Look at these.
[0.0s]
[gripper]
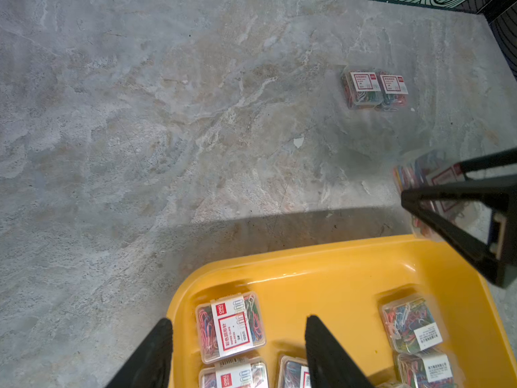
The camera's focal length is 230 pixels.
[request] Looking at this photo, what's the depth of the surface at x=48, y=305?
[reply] Approximately 210 mm
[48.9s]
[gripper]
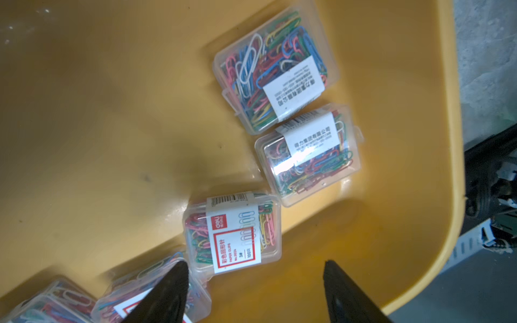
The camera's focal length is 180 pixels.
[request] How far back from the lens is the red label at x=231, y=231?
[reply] Approximately 125 mm
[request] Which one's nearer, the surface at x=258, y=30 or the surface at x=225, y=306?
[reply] The surface at x=258, y=30
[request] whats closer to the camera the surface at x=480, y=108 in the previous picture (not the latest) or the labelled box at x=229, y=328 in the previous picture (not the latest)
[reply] The labelled box at x=229, y=328 in the previous picture (not the latest)
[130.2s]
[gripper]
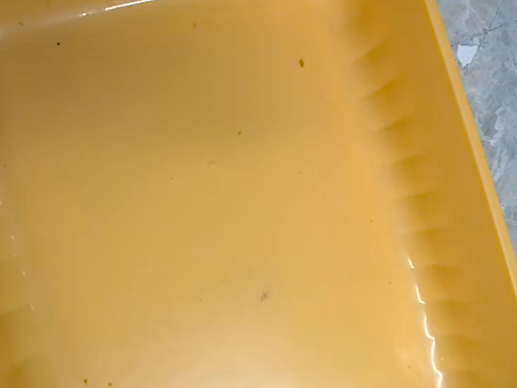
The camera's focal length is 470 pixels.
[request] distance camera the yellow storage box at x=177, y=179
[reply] Approximately 268 mm
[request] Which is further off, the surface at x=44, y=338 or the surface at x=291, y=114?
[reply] The surface at x=291, y=114
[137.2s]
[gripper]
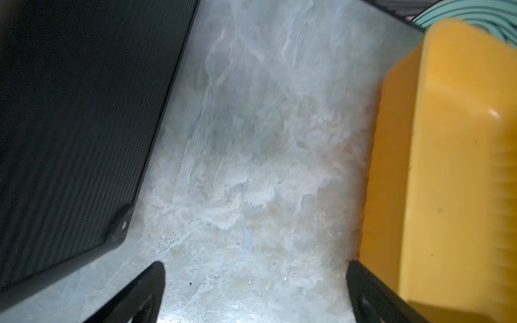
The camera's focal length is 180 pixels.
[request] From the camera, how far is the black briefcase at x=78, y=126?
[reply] Approximately 90 mm
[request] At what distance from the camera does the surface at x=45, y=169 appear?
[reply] Approximately 79 mm
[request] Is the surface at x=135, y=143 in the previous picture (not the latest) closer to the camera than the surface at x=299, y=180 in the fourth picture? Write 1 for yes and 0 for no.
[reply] 0
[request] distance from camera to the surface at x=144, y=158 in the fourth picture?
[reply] Approximately 164 mm
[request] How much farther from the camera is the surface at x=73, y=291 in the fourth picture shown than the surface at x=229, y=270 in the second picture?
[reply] 30 mm
